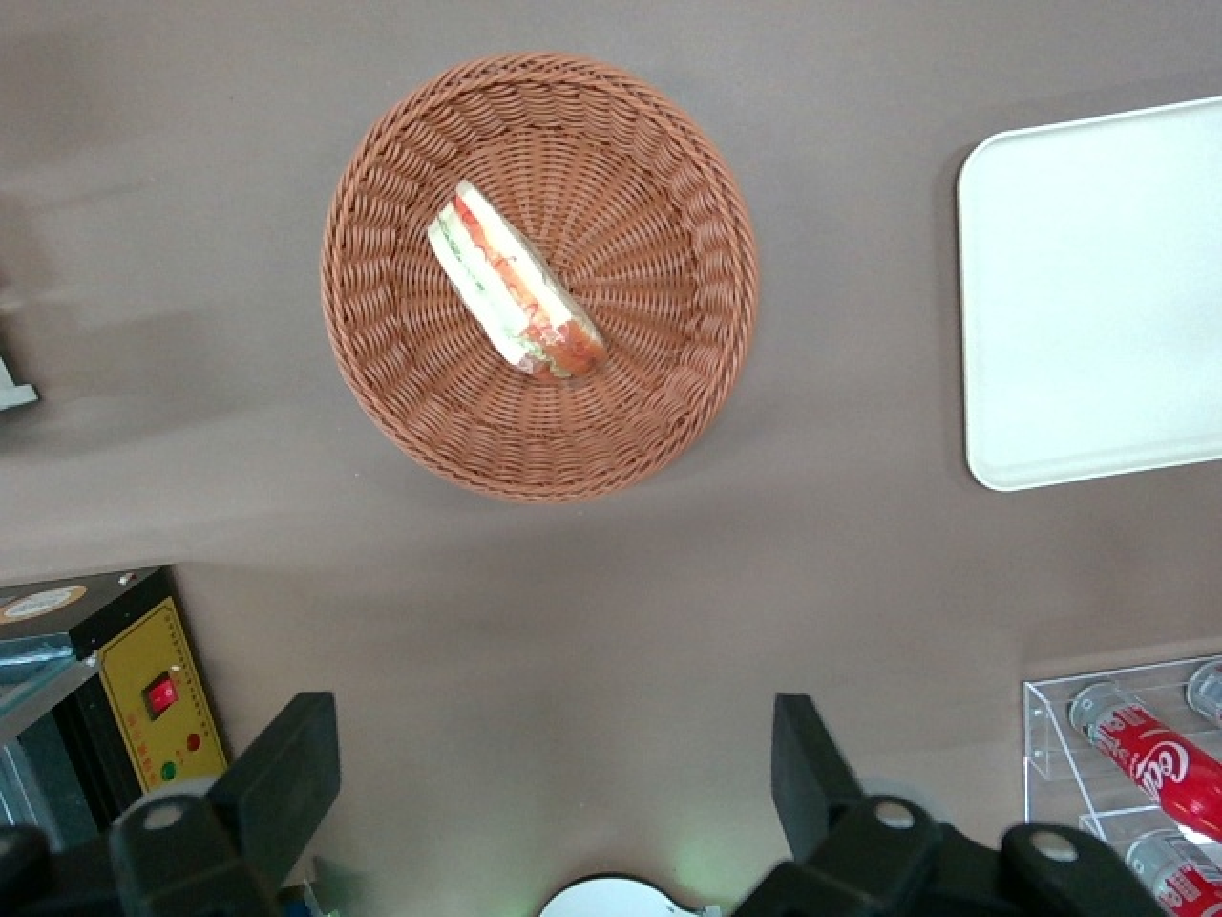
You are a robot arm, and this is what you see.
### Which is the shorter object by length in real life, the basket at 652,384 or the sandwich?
The sandwich.

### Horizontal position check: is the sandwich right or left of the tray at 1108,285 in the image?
Left.

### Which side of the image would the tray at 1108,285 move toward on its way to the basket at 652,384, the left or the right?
Left.

